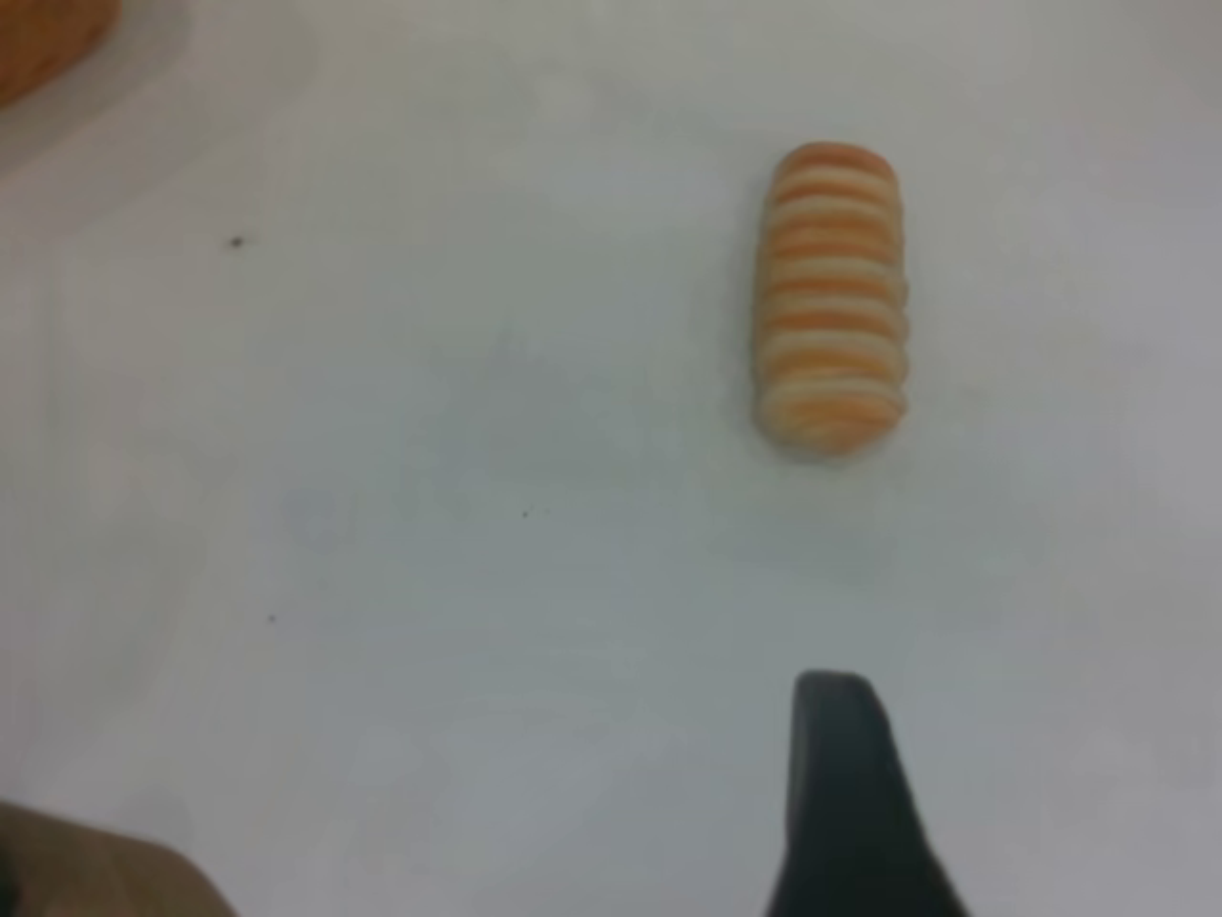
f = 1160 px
The breadth of the long bread is about 63mm.
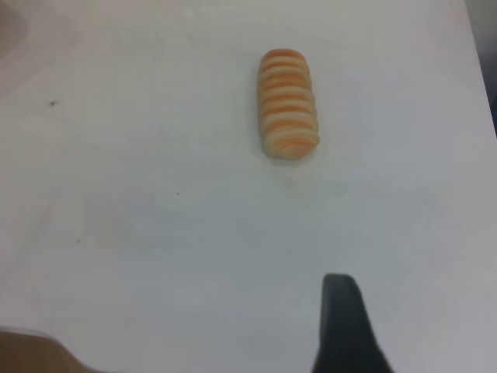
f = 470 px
The breadth of the bread is about 63mm.
